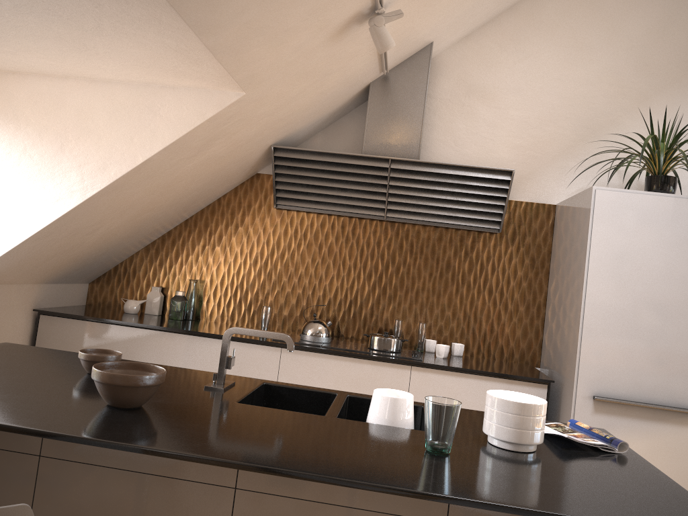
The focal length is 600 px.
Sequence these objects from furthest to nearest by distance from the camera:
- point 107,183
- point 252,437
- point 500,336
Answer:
1. point 500,336
2. point 107,183
3. point 252,437

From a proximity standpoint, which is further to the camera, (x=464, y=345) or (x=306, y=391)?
(x=464, y=345)

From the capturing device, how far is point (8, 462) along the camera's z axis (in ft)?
5.82

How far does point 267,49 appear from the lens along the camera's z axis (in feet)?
8.68

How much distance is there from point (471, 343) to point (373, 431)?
7.53 feet

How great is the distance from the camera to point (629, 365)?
3097 mm

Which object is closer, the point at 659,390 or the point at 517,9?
the point at 659,390

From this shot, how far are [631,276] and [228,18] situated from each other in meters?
2.38

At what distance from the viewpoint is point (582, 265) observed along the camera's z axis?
10.6 ft

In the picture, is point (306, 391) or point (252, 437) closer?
point (252, 437)

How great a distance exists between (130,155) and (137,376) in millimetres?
1598

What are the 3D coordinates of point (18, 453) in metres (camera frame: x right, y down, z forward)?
(-0.97, 0.66, 1.77)

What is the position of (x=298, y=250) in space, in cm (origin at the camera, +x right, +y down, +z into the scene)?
(-31, 13, 412)

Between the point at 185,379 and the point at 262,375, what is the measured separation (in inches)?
51.5

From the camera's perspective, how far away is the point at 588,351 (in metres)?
3.12

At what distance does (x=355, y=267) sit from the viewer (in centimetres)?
407

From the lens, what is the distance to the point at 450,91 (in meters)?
4.10

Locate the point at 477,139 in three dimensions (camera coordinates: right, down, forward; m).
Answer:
(0.91, -0.63, 4.05)

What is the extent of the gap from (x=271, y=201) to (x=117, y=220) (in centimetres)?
107

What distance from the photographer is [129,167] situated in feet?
9.70

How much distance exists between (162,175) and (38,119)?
0.66 meters

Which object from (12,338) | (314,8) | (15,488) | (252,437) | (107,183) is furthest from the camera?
(12,338)

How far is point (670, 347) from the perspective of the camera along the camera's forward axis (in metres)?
3.08
